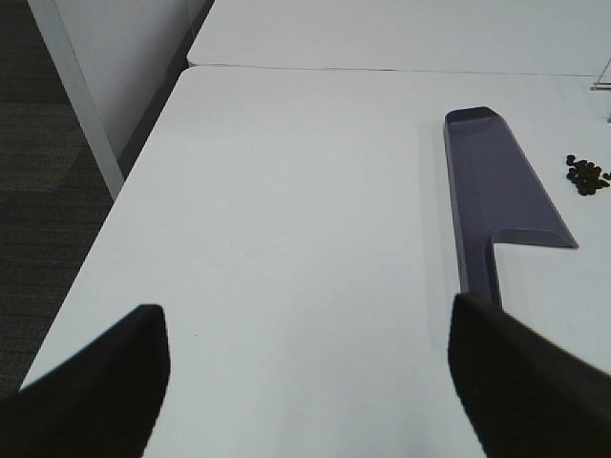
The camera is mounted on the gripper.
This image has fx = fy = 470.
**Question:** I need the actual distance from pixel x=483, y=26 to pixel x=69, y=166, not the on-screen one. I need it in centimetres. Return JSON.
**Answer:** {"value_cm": 141.6}

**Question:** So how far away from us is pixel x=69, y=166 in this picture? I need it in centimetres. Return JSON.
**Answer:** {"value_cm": 164.0}

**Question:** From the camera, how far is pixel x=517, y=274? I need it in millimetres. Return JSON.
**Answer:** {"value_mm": 433}

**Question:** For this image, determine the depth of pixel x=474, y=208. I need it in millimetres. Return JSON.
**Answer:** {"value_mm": 488}

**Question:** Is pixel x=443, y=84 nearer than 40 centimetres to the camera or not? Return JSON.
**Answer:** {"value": false}

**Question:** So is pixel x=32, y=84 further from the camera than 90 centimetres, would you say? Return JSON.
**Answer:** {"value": true}

